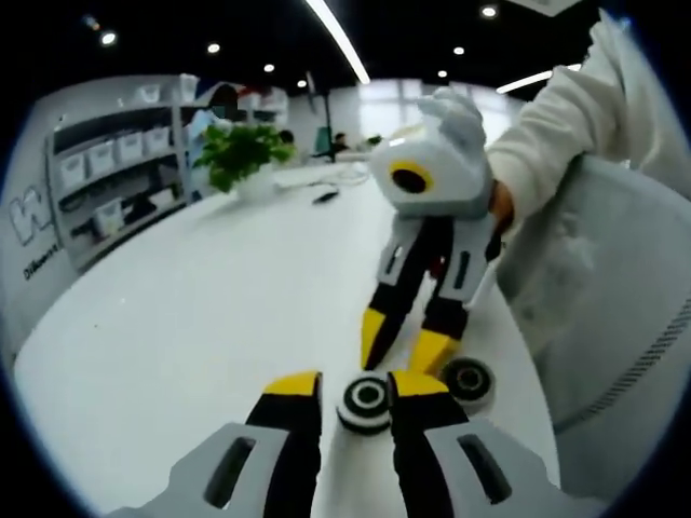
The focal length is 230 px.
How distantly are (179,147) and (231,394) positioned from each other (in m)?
2.430

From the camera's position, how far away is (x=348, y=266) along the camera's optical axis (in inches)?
11.95

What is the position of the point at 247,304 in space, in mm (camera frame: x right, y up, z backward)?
(-119, -46, -244)

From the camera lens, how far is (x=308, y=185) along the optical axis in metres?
0.897

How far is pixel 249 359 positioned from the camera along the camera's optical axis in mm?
175

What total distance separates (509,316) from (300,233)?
0.362 m

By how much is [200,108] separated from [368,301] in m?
2.903

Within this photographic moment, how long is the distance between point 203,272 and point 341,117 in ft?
16.633

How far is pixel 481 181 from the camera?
0.118 m

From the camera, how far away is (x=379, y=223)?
434 millimetres

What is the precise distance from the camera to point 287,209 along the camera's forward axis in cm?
58.4

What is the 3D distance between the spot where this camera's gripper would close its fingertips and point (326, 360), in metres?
0.066

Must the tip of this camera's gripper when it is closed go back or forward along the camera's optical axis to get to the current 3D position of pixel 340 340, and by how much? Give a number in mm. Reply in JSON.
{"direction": "forward", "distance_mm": 77}

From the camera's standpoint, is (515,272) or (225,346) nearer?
(225,346)

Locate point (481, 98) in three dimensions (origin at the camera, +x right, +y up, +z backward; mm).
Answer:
(2812, 3605, -3420)

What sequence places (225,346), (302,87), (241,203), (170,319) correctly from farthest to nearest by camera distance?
(302,87)
(241,203)
(170,319)
(225,346)

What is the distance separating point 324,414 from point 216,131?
824 millimetres

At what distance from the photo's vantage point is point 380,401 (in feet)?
0.393

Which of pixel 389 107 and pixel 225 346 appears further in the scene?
pixel 389 107

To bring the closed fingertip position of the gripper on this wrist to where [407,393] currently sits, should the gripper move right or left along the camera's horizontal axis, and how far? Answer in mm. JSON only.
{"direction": "right", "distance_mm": 21}

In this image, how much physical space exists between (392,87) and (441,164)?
5298 millimetres

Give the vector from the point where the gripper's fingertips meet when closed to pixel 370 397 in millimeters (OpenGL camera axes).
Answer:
(8, -23, -9)

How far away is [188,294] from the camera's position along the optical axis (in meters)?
0.269

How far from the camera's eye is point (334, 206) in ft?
1.852

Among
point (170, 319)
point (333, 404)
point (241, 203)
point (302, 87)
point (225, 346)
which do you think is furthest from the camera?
point (302, 87)

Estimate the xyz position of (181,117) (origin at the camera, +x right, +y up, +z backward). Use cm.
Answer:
(-194.6, 170.0, -168.4)

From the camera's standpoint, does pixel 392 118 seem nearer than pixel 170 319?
No
